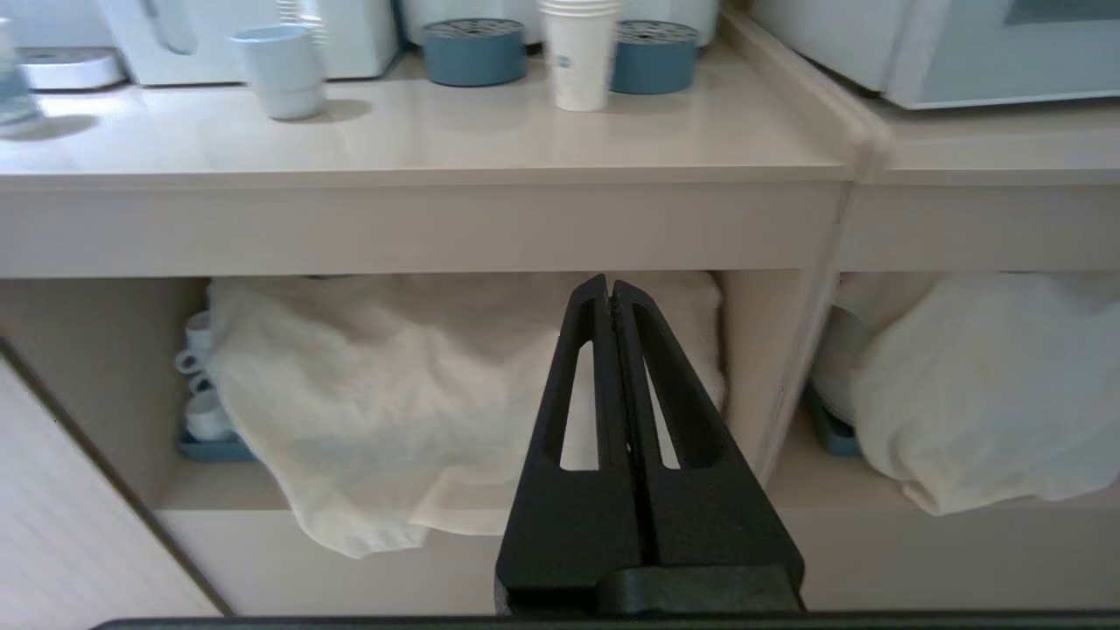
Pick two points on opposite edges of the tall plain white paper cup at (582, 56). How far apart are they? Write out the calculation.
Physical span ≈ 6.2 cm
Endpoints: (548, 56), (613, 56)
Span in pixels = 613 − 548 = 65 px
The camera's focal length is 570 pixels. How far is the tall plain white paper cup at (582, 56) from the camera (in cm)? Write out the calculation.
Depth = focal length × physical span / span in pixels = 570 × 6.2 / 65 = 54.4 cm
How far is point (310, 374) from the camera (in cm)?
76.9
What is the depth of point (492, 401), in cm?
75.3
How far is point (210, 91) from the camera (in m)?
0.642
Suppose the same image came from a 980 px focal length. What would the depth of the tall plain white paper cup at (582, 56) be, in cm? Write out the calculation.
Depth = focal length × physical span / span in pixels = 980 × 6.2 / 65 = 93.5 cm
